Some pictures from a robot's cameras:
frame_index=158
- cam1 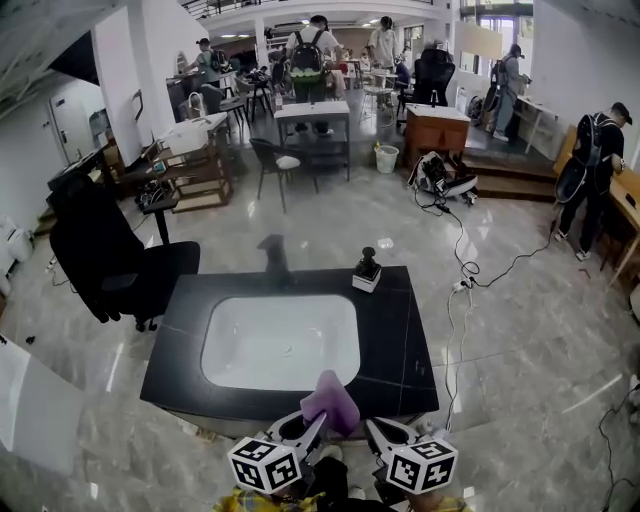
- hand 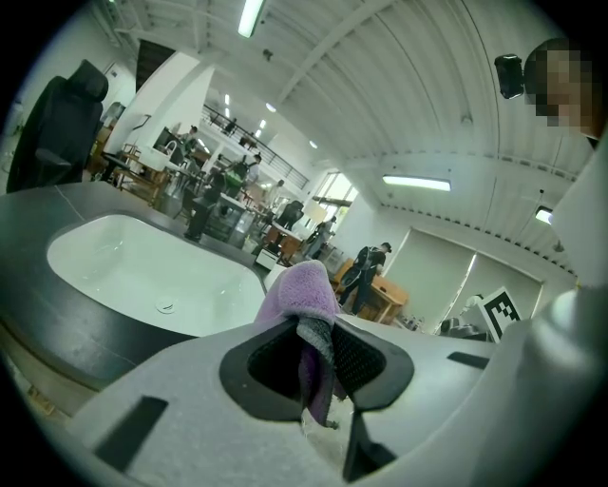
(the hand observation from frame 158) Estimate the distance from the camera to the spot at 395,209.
12.8 ft
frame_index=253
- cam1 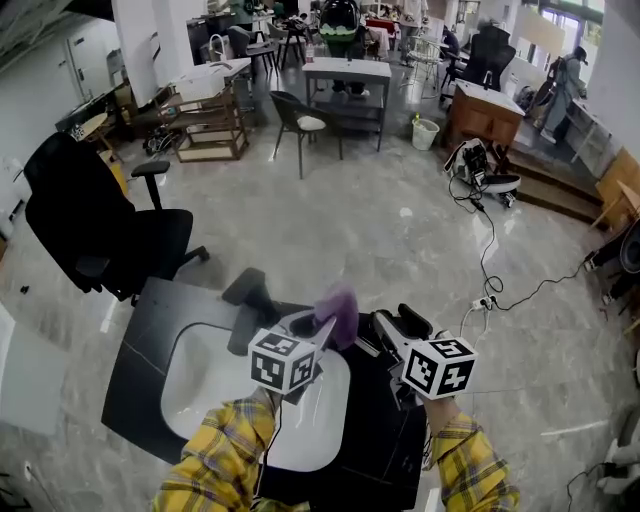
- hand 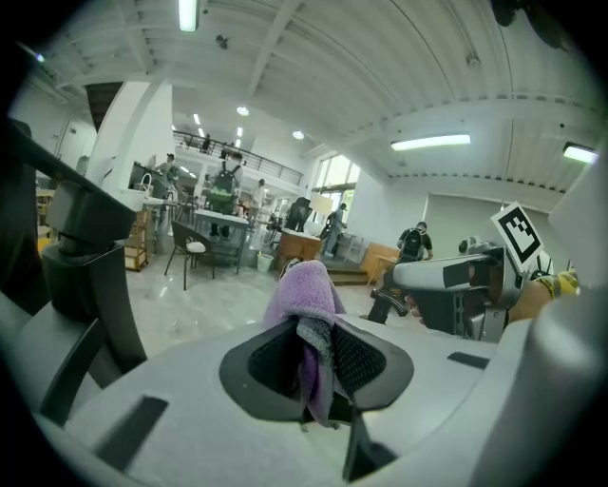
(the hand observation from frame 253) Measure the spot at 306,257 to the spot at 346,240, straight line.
7.1 ft
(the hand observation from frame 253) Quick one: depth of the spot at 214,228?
6.8 ft
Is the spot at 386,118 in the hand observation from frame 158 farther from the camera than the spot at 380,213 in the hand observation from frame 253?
no
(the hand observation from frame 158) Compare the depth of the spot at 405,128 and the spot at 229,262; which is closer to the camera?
the spot at 229,262
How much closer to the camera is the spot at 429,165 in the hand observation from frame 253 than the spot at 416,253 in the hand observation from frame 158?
2.7 ft
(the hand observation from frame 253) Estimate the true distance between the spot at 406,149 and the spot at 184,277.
13.4 ft
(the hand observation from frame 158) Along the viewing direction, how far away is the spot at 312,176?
20.0 ft
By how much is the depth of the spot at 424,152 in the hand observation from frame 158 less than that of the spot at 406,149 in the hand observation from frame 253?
2.0 ft
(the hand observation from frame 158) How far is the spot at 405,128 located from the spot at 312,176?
16.3 ft
